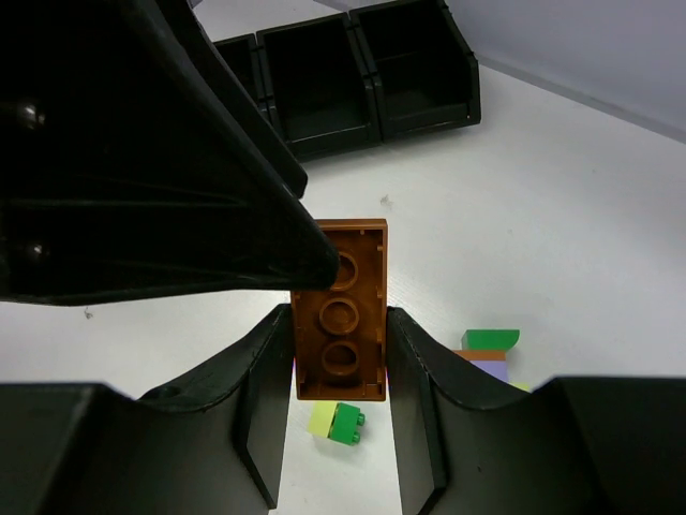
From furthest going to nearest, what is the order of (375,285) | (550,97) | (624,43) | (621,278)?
(550,97), (624,43), (621,278), (375,285)

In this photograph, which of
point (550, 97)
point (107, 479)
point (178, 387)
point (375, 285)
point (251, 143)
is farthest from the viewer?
point (550, 97)

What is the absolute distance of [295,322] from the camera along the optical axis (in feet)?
0.450

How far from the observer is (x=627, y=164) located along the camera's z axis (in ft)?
1.573

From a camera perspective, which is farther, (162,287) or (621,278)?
(621,278)

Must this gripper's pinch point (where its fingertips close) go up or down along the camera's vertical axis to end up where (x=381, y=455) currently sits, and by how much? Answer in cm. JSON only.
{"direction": "down", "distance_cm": 15.6}

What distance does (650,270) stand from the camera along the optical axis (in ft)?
1.385

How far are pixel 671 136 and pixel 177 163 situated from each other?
0.606 meters

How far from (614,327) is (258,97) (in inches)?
17.28

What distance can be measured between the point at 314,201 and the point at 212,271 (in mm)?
396

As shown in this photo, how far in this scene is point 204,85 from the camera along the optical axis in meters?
0.090

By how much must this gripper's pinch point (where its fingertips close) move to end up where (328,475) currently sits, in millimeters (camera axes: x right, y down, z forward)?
(-10, 173, 221)

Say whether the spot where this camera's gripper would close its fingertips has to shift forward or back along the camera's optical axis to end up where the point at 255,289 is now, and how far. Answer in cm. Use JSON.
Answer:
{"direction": "back", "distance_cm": 3.1}

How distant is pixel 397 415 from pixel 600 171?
1.593 feet

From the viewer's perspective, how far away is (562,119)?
1.695ft

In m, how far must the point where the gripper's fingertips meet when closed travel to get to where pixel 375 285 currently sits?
0.021

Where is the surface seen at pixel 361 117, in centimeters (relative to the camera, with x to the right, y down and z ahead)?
(2.8, -17.4, 53.1)

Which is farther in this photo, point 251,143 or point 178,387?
point 251,143

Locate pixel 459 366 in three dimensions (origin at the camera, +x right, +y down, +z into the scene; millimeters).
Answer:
(26, 24, 90)

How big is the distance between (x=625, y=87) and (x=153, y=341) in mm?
624

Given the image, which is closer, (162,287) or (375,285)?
(162,287)

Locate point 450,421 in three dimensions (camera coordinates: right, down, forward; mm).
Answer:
(14, 21, 54)

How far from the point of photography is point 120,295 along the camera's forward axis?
10.3 centimetres

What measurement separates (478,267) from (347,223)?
34.3 centimetres

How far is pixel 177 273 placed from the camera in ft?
0.353

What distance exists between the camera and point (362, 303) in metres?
0.137

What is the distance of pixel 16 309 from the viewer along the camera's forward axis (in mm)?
475
